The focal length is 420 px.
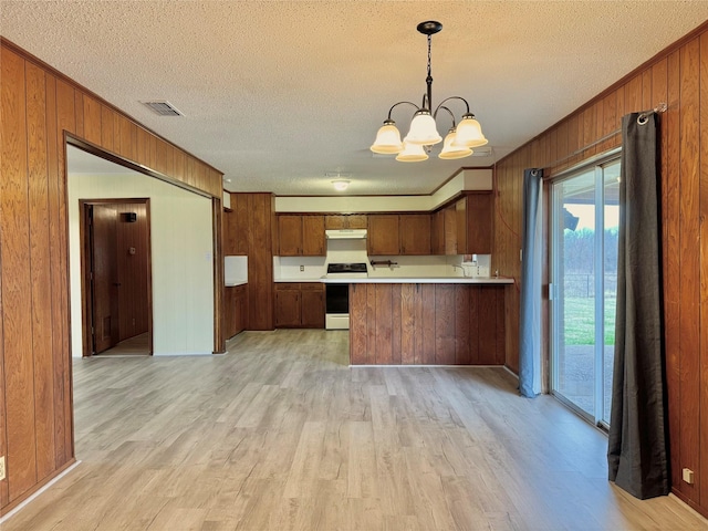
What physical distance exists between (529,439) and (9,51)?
12.9 feet

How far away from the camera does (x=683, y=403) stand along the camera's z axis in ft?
7.21

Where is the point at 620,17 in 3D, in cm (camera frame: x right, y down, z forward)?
(127, -119, 199)

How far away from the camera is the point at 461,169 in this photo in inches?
213

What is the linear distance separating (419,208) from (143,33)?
6.06 metres

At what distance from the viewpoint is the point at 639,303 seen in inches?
92.3

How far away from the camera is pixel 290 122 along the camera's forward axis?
3.51 metres

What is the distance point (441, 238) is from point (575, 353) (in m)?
3.69

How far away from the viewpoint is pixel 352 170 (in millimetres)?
5531

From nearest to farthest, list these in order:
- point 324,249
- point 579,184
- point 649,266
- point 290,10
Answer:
point 290,10, point 649,266, point 579,184, point 324,249

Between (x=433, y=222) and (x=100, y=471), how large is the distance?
6.30m

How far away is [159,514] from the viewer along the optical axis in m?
2.11

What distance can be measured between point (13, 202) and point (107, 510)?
5.53 feet

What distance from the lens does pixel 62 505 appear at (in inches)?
87.0

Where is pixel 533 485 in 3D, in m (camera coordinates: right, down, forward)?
(1.02, 1.25, 2.36)

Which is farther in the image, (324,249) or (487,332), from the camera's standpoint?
(324,249)

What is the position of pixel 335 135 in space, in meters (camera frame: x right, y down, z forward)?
(-0.17, -1.22, 3.90)

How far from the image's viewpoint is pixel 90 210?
568 centimetres

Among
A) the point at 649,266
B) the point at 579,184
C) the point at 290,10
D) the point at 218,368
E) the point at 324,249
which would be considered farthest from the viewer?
the point at 324,249

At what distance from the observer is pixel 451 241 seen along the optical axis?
6.25 meters

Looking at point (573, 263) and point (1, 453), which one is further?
point (573, 263)

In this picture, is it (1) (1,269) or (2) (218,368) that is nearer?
(1) (1,269)

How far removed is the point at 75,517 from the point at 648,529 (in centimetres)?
281
